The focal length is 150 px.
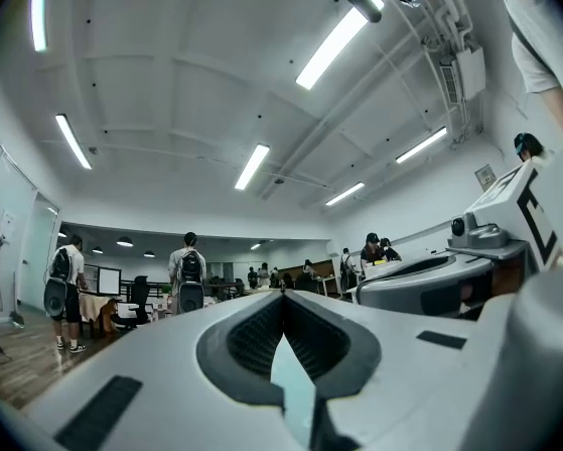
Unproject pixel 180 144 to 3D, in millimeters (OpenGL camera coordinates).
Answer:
(-2066, 1635, -2532)

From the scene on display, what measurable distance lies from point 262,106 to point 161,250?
6157 mm

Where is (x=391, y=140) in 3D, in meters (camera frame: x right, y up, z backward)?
(2.478, 1.873, -2.700)

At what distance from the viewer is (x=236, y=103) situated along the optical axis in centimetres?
197.7

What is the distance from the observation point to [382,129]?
8.125 ft

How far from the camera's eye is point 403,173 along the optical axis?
10.710ft

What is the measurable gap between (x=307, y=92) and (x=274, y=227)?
10.977ft

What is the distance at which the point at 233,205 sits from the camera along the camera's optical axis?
12.827 feet

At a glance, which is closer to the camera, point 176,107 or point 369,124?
point 176,107

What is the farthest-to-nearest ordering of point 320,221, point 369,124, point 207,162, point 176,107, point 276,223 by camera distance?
1. point 320,221
2. point 276,223
3. point 207,162
4. point 369,124
5. point 176,107

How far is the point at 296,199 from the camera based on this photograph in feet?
16.268

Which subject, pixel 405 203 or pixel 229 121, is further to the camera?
pixel 405 203

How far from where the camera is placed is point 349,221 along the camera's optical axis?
4934 millimetres

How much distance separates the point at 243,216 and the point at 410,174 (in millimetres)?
4746

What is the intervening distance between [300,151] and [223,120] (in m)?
1.657

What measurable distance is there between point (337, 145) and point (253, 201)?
2637 mm

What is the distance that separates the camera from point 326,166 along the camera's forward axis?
3559 mm

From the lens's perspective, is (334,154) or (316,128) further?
(334,154)

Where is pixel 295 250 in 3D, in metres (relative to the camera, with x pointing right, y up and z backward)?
(0.528, -0.946, -5.643)

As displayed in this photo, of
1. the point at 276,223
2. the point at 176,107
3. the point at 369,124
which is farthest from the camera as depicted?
the point at 276,223

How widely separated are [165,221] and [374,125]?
4.859m

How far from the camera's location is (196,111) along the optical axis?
6.468 ft

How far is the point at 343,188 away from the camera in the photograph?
13.317 ft
